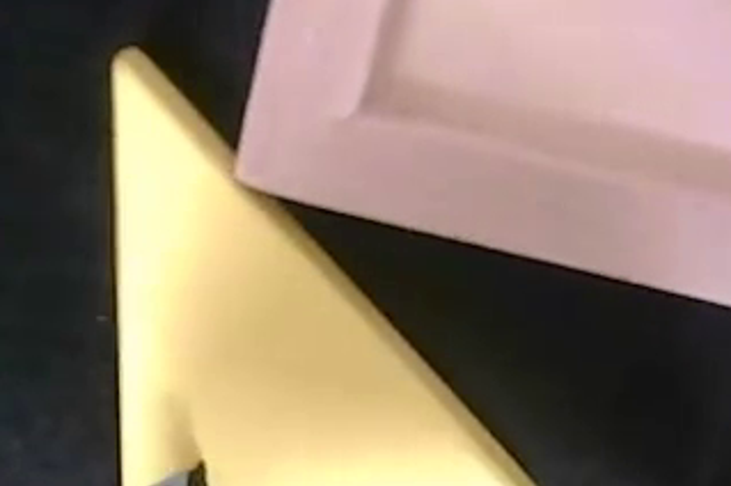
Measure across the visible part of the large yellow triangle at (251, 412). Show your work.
Real size ≈ 4.1 cm
Opposite edges: (121, 417), (464, 405)
Apparent size = √((464 − 121)² + (417 − 405)²) = 343 px
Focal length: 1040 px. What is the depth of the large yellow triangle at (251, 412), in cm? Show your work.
Distance = focal length × real size / apparent size = 1040 × 4.1 / 343 = 12.4 cm
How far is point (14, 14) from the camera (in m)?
0.11
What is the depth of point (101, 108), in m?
0.11
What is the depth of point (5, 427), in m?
0.13
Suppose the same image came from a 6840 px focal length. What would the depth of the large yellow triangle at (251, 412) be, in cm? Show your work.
Distance = focal length × real size / apparent size = 6840 × 4.1 / 343 = 81.8 cm
